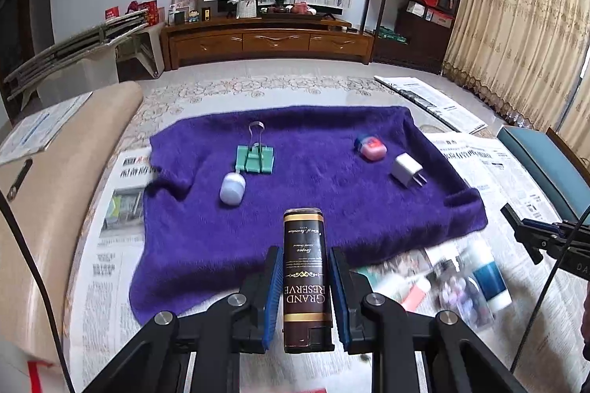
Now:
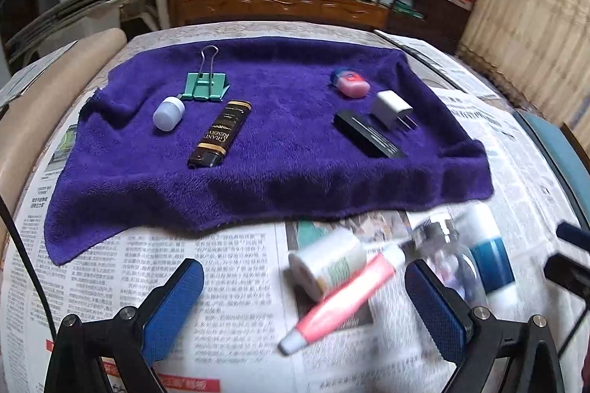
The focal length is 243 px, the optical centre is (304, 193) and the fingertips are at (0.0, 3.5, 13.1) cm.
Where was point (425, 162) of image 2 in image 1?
[438, 218]
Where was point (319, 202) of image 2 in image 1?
[371, 256]
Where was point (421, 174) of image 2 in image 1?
[435, 226]
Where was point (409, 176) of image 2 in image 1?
[428, 229]
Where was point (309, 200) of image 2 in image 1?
[365, 255]
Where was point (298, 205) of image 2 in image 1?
[358, 259]
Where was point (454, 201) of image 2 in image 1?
[458, 236]
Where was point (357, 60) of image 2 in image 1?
[369, 120]
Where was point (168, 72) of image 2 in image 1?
[211, 142]
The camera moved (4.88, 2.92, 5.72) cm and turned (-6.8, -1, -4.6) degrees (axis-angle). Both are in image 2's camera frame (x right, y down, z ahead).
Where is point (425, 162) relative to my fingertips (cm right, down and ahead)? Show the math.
In image 1: (438, 218)
Lens distortion: too large to triangulate
Depth by eye ≈ 14.7 cm
Right of the camera ≈ 8.0 cm
Down from the camera ≈ -2.1 cm
From the fingertips = (right, down, depth) - fingertips = (8.0, -2.1, 14.7) - (0.0, 3.5, 13.1) = (8.0, -5.6, 1.6) cm
Would closing now pinch that exact spot? no
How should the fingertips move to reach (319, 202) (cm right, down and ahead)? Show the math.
In image 1: (371, 256)
Lens distortion: too large to triangulate
Depth by eye ≈ 14.2 cm
Right of the camera = (x - centre x) × depth / focal length = (319 - 304) × 14.2 / 243 = 0.9 cm
Down from the camera = (y - centre y) × depth / focal length = (202 - 193) × 14.2 / 243 = 0.5 cm
From the fingertips = (right, down, depth) - fingertips = (0.9, 0.5, 14.2) - (0.0, 3.5, 13.1) = (0.9, -3.0, 1.1) cm
Would closing now pinch that exact spot? no
